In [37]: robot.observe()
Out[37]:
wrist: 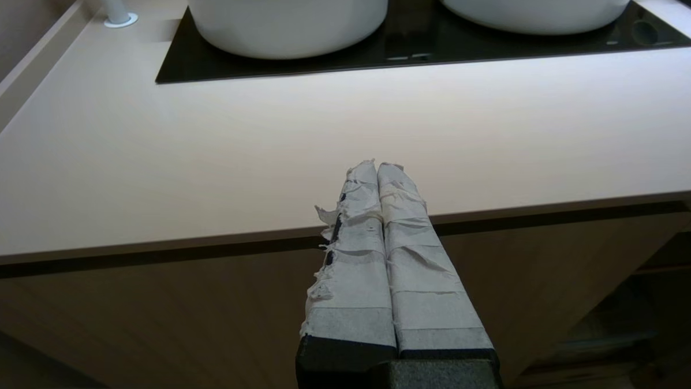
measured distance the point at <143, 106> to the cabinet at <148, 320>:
26.4 cm
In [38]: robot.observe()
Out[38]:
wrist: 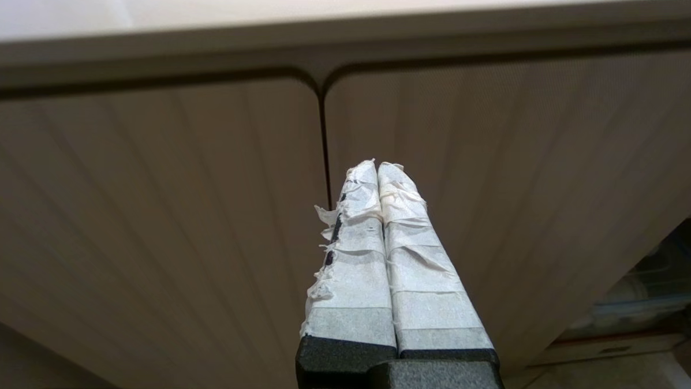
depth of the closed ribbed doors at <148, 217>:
29.9 cm
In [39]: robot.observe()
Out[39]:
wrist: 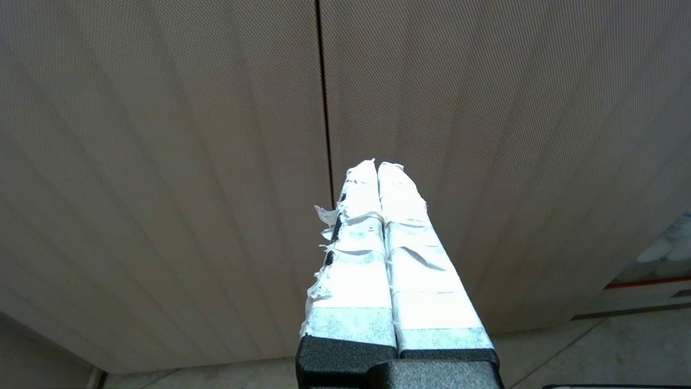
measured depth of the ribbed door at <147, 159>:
47.9 cm
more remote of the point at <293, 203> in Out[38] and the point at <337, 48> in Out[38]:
the point at <293, 203> in Out[38]
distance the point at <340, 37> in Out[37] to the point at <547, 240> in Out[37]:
36.7 cm
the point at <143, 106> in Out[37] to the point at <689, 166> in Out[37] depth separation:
8.8 cm
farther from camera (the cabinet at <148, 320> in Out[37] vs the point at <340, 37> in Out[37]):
the point at <340, 37> in Out[37]
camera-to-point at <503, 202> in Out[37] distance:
35.4 cm
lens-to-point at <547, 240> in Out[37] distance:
39.8 cm
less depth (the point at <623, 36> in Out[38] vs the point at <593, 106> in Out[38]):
the point at <623, 36> in Out[38]
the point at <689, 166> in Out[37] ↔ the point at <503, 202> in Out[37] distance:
21.3 cm
